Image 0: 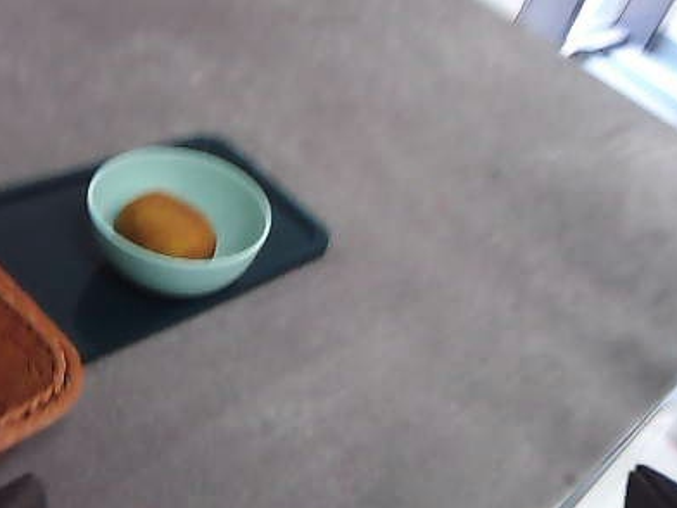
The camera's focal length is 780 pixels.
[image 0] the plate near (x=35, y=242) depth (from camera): 53.8 cm
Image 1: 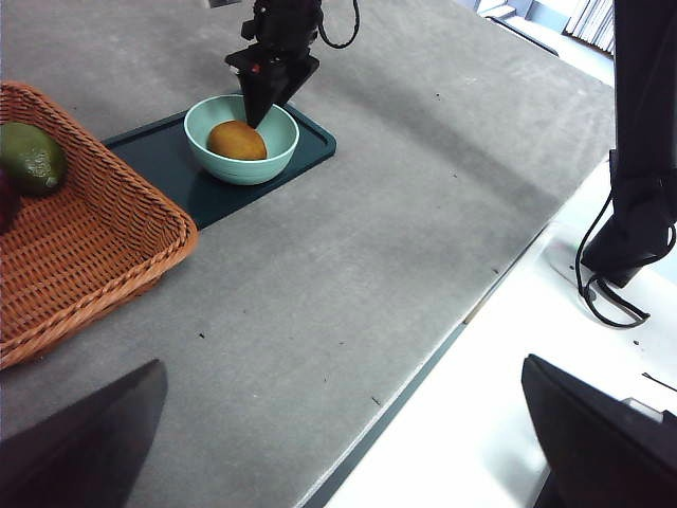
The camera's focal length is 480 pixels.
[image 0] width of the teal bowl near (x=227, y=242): 12.0 cm
